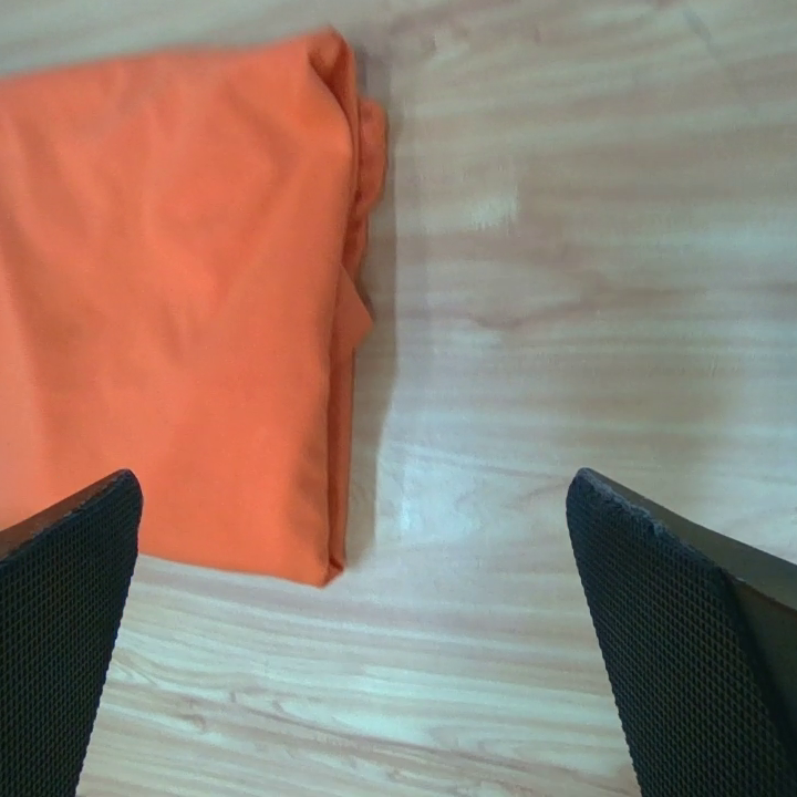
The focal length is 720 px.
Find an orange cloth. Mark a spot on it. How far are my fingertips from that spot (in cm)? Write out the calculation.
Where the fingertips would meet: pixel (357, 478), depth: about 14.9 cm
Orange cloth: pixel (171, 173), depth: about 30.7 cm
Forward = object depth - fingertip depth = 30.7 - 14.9 = 15.8 cm
Right of the fingertips: about -8.1 cm
Down from the fingertips: about -11.3 cm
Total distance = sqrt(forward^2 + right^2 + down^2) = sqrt(15.8^2 + (-8.1)^2 + (-11.3)^2) = 21.0 cm
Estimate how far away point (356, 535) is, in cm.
31.1
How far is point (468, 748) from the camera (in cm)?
29.5
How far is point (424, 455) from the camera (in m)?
0.30
